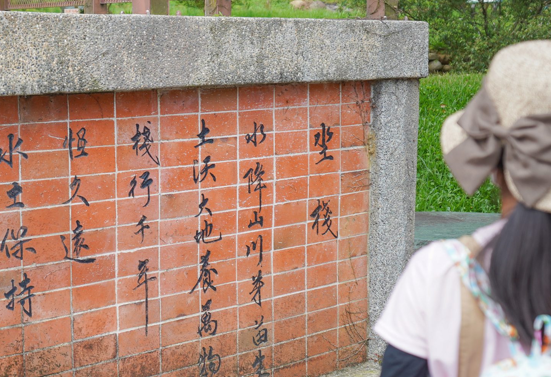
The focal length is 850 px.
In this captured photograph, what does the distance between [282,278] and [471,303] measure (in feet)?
10.8

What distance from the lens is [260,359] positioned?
15.8 feet

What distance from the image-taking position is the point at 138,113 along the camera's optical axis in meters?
4.11

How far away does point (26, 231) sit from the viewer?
3.77m

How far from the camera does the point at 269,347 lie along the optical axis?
4859mm

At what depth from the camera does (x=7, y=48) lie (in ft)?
11.5

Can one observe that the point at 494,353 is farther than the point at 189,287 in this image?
No

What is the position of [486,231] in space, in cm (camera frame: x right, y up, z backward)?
(42, -8, -170)

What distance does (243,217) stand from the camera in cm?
465

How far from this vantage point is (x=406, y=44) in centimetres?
522

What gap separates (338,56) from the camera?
4.87 meters

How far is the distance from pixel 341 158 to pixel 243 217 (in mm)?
813

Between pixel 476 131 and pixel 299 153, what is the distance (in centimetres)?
326

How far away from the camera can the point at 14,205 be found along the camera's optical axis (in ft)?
12.2

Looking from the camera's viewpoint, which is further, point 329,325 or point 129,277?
point 329,325

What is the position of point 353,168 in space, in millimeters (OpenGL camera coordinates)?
(468, 120, -5190)

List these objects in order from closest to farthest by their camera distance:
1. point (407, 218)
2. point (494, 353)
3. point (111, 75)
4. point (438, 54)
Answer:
point (494, 353) → point (111, 75) → point (407, 218) → point (438, 54)

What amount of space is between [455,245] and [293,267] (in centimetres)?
330

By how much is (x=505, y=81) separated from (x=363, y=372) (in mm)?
3896

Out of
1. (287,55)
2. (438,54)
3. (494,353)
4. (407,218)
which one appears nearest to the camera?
(494,353)

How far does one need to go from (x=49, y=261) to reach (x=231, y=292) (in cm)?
113

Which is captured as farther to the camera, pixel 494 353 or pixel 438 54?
pixel 438 54

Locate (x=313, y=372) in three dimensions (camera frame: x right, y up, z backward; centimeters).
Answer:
(23, -110, -513)
